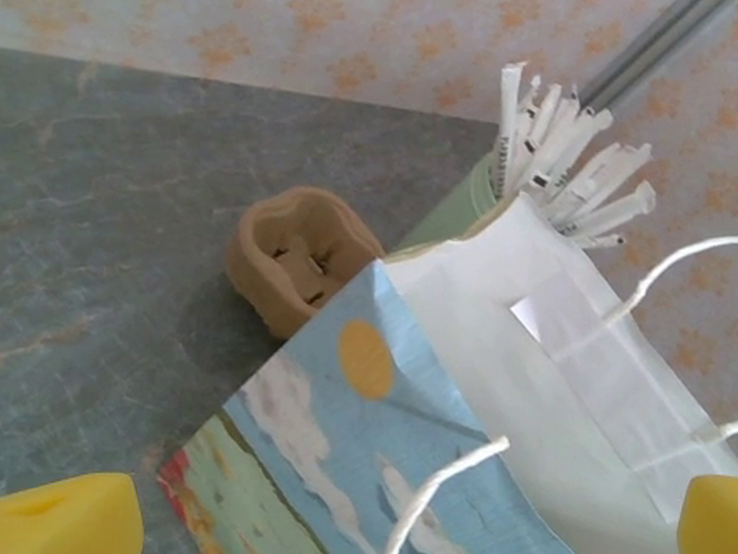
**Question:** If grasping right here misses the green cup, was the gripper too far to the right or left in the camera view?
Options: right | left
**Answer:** left

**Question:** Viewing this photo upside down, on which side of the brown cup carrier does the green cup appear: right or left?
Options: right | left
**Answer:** left

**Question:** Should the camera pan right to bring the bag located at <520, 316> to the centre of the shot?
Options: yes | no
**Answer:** yes

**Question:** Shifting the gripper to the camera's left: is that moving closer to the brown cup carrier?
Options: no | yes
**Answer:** yes

